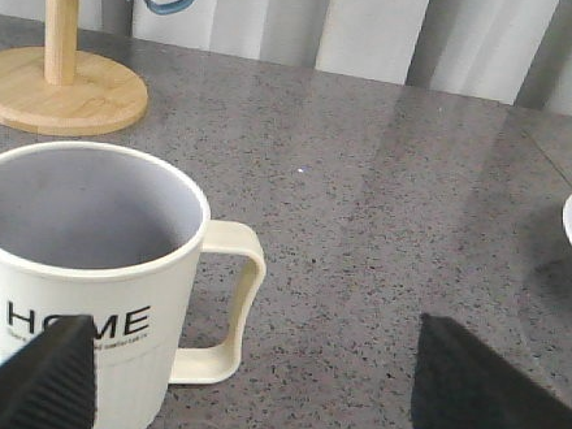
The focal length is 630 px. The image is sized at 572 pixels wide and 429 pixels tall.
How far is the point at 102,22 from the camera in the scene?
605mm

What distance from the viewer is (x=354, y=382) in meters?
0.308

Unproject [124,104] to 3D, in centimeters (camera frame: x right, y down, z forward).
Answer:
(-12.0, -8.1, 46.7)

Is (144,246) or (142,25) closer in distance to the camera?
(144,246)

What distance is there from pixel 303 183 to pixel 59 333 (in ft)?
1.165

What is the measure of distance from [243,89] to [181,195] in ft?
1.110

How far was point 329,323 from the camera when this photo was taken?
1.110 feet

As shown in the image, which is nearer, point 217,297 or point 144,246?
point 144,246

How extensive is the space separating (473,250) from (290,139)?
166 mm

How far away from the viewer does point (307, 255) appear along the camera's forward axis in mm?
384

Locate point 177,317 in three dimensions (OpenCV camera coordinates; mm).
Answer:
(-39, 38, 230)

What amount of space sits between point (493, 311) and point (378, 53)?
0.339 m

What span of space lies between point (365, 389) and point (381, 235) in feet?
0.440

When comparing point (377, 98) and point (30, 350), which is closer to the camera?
point (30, 350)

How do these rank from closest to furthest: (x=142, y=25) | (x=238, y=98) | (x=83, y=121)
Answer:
1. (x=83, y=121)
2. (x=238, y=98)
3. (x=142, y=25)

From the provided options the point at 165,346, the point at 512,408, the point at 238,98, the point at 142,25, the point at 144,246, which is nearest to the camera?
the point at 512,408

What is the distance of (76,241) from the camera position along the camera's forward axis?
0.270 metres

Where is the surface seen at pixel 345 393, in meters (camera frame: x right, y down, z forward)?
(0.028, 0.084, 0.302)

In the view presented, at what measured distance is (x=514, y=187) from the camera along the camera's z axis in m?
0.515

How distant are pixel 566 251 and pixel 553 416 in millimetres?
401

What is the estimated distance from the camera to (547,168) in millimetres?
559

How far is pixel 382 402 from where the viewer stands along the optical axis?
0.992ft

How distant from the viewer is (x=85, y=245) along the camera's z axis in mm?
272
